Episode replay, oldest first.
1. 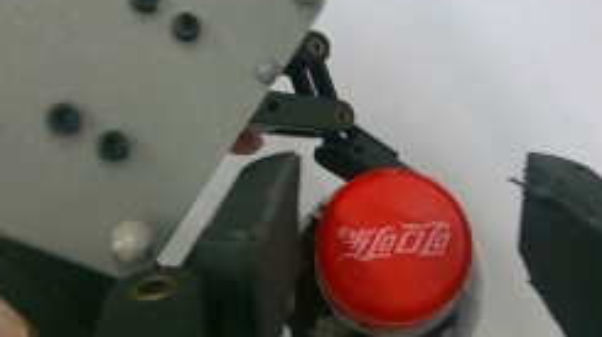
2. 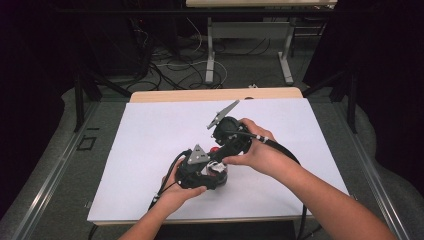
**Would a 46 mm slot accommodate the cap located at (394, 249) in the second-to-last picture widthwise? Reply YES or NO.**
YES

